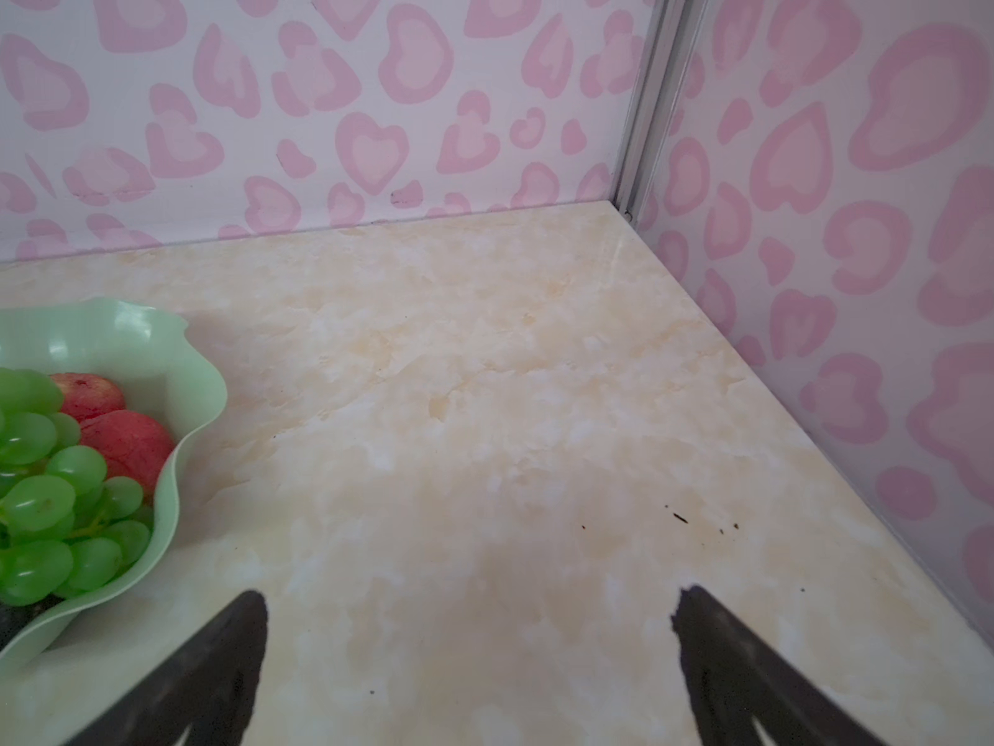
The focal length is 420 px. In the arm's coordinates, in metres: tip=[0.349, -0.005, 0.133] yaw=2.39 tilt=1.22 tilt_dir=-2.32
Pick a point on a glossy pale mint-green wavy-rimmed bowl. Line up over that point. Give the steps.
Glossy pale mint-green wavy-rimmed bowl: pixel (118, 340)
Going straight down, the gripper lands at: (468, 700)
Error right in the picture ≈ -0.219 m
Error up in the picture ≈ 0.169 m
Picture right, in the arm's axes = (cos(yaw), sin(yaw)) = (cos(2.39), sin(2.39)) = (-0.731, 0.683)
Picture up, in the arm's axes = (-sin(yaw), cos(yaw)) = (-0.683, -0.731)
Move = error right × picture right + error up × picture up = -0.219 × (-0.731, 0.683) + 0.169 × (-0.683, -0.731) = (0.045, -0.273) m
Target = tip + move = (0.349, -0.005) + (0.045, -0.273) = (0.394, -0.278) m
Distance to move = √(0.045² + (-0.273)²) = 0.277 m
Already lined up (within 0.02 m)? 0.277 ≥ 0.02, so no
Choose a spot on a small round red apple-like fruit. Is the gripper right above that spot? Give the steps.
Small round red apple-like fruit: pixel (93, 397)
Going straight down, the gripper lands at: (468, 700)
Error right in the picture ≈ -0.213 m
Error up in the picture ≈ 0.128 m
Picture right, in the arm's axes = (cos(yaw), sin(yaw)) = (cos(2.39), sin(2.39)) = (-0.731, 0.683)
Picture up, in the arm's axes = (-sin(yaw), cos(yaw)) = (-0.683, -0.731)
Move = error right × picture right + error up × picture up = -0.213 × (-0.731, 0.683) + 0.128 × (-0.683, -0.731) = (0.068, -0.239) m
Target = tip + move = (0.349, -0.005) + (0.068, -0.239) = (0.417, -0.244) m
Distance to move = √(0.068² + (-0.239)²) = 0.248 m
Lined up (within 0.02 m)? 0.248 ≥ 0.02, so no
